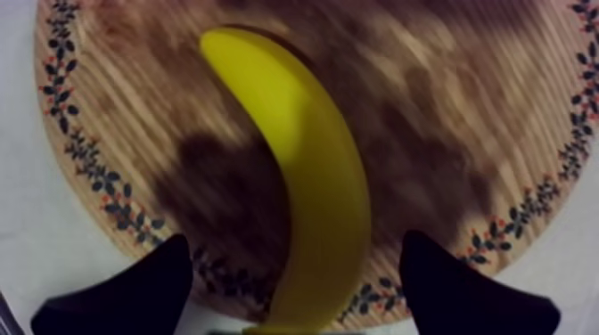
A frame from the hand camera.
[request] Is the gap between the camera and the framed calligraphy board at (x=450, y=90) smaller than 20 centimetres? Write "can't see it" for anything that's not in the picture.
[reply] can't see it
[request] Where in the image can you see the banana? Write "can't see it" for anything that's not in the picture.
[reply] (x=312, y=169)
